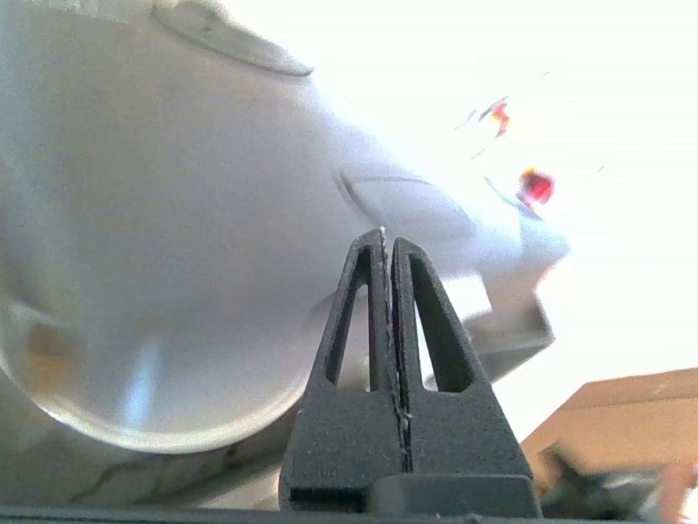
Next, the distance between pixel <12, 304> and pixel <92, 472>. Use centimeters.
9.5 centimeters
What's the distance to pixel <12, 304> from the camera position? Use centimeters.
23.6 centimeters
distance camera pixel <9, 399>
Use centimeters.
22.8 centimeters
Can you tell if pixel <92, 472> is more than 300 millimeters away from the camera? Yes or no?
No
